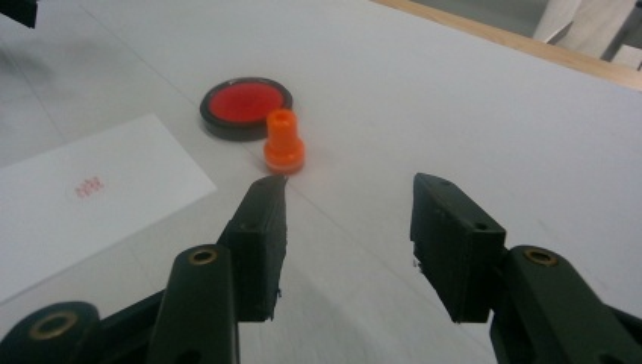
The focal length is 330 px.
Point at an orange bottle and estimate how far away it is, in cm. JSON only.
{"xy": [283, 149], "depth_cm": 20.1}
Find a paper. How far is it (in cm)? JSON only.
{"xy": [90, 191], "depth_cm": 20.1}
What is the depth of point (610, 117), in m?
0.26
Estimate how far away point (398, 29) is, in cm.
37.9
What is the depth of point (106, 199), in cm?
19.7
